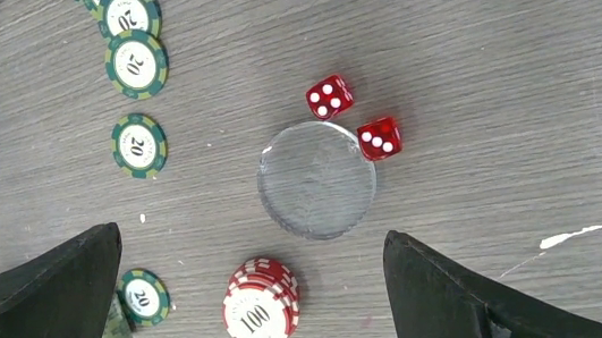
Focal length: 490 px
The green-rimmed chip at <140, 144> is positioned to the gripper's left.
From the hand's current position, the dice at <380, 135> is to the right.
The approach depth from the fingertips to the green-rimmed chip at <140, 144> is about 5 in.
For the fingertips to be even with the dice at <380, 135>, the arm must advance 3 in.
